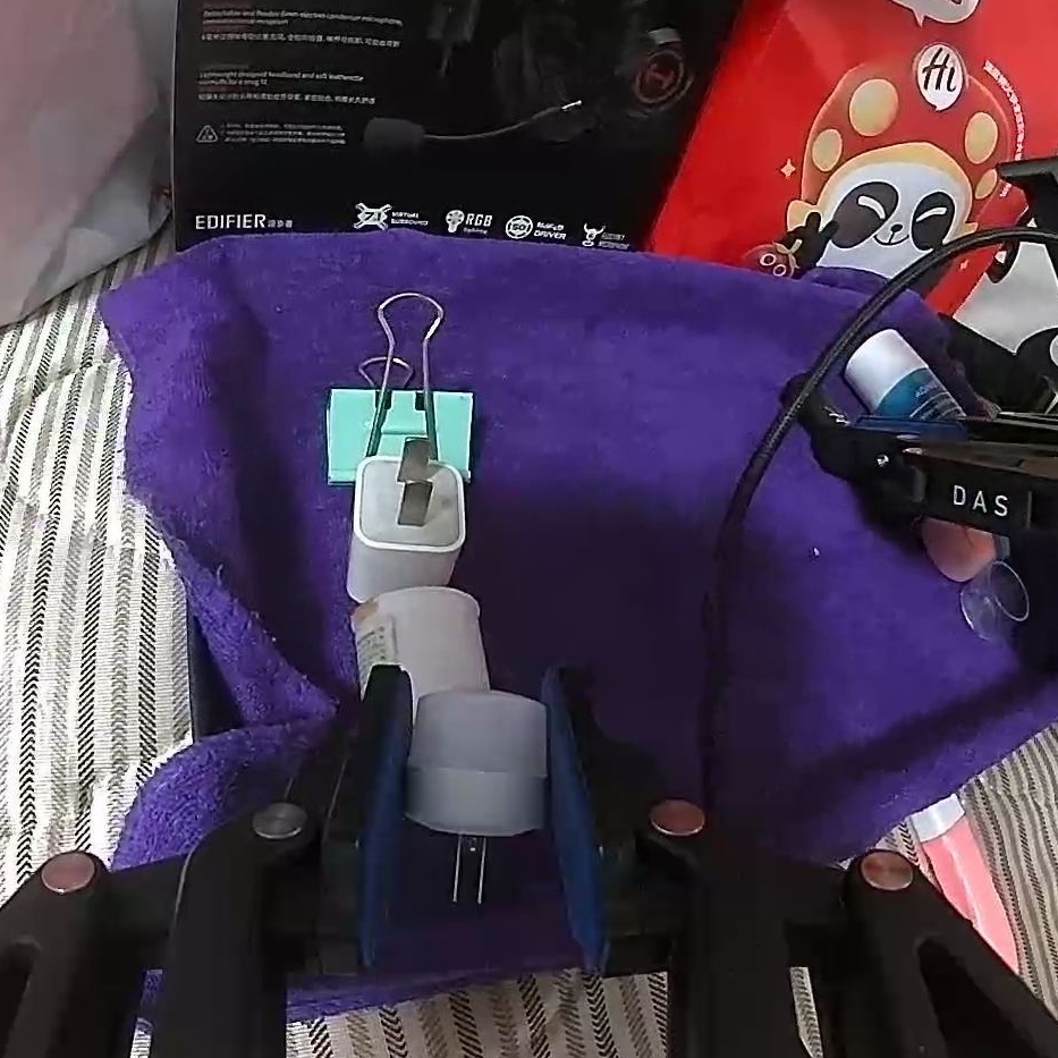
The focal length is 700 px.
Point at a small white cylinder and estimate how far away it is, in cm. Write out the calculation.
Position in the image: (424, 636)
Opposite edges: (380, 649), (479, 633)
Apparent size = √((479 - 380)² + (649 - 633)²) = 100 px
Actual size ≈ 2.2 cm
Distance from the camera = focal length · actual size / apparent size = 700 · 2.2 / 100 = 15.4 cm
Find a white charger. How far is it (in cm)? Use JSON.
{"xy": [407, 529], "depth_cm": 15.9}
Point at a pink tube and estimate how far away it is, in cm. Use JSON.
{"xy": [966, 869], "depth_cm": 15.0}
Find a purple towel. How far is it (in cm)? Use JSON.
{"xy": [632, 449], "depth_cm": 23.2}
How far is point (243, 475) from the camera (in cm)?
16.7
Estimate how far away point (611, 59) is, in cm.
22.2
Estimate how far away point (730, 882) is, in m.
0.06
